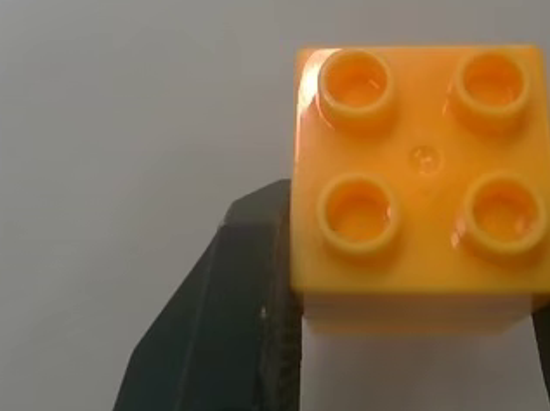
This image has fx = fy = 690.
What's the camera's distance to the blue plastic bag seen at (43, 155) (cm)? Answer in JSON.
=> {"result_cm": null}
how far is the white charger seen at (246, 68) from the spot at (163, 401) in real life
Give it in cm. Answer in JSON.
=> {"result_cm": null}
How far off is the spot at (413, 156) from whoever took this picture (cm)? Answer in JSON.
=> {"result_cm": 8.1}
